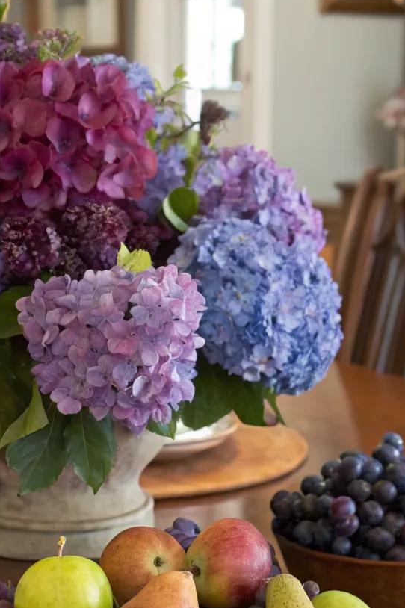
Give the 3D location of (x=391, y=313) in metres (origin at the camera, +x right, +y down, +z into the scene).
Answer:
(0.31, 0.02, 2.08)

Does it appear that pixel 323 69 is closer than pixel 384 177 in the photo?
No

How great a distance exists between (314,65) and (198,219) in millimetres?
3443

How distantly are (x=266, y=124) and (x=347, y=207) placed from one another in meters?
0.41

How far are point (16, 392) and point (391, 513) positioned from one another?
12.2 inches

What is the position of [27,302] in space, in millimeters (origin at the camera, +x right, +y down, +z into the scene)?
(-128, -1, 932)

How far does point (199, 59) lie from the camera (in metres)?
4.65

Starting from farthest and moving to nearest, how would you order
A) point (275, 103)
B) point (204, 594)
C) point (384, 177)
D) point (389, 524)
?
point (275, 103) > point (384, 177) > point (389, 524) > point (204, 594)

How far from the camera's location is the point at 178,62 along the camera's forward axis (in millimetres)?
4641

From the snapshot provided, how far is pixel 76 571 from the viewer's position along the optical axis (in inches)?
29.2

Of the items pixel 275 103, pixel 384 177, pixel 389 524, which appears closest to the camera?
pixel 389 524

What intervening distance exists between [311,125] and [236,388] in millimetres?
3473

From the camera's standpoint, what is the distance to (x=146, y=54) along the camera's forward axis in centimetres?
472

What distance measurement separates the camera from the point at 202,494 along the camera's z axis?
1317 mm

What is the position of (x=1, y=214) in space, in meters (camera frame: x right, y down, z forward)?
(-0.16, -0.07, 1.02)

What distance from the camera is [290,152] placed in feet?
14.5

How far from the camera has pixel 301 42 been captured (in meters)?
4.39

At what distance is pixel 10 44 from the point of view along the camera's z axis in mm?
1056

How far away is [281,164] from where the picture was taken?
14.5 feet

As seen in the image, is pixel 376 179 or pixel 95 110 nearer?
pixel 95 110

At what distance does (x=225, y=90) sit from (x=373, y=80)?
534mm

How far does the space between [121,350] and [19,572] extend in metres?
0.32

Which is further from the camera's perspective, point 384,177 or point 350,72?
point 350,72
